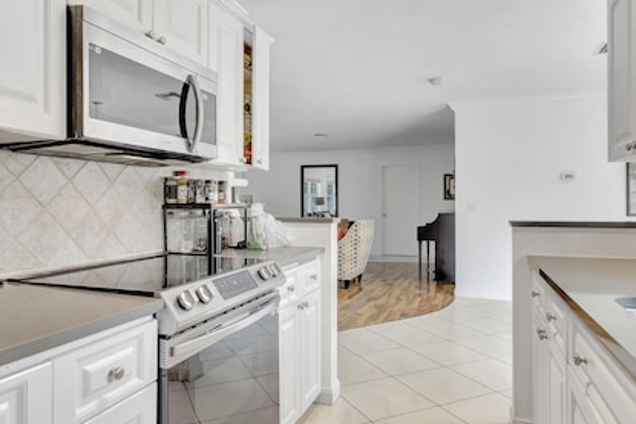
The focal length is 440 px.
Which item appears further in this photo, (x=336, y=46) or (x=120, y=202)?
(x=336, y=46)

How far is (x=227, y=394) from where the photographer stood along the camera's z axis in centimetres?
145

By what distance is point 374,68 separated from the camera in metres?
3.66

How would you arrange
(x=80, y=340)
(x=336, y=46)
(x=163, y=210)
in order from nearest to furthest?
1. (x=80, y=340)
2. (x=163, y=210)
3. (x=336, y=46)

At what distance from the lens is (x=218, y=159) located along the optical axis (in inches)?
84.1

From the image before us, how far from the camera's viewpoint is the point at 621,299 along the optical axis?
129cm

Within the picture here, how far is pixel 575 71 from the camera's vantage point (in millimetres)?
3846

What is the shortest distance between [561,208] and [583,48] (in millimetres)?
2064

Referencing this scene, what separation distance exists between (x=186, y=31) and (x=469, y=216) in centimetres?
404

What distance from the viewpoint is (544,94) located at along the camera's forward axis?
4647 mm

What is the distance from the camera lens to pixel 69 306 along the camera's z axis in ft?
3.52

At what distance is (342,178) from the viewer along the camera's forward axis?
910 centimetres

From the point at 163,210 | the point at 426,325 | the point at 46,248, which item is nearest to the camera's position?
the point at 46,248

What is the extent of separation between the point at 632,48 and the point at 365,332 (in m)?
2.83

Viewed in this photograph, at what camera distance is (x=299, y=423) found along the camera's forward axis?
88.2 inches

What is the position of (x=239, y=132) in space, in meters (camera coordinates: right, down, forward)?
(-0.42, -0.42, 2.31)

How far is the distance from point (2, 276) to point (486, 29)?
2917 mm

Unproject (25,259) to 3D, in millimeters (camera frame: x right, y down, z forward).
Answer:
(-1012, 163, 1478)

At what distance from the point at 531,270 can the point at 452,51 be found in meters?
1.86

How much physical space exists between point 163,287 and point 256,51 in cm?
176

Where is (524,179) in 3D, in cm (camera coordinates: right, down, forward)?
(227, -36, 493)

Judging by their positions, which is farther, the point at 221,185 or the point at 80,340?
the point at 221,185

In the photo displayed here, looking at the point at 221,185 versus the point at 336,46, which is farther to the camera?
the point at 336,46
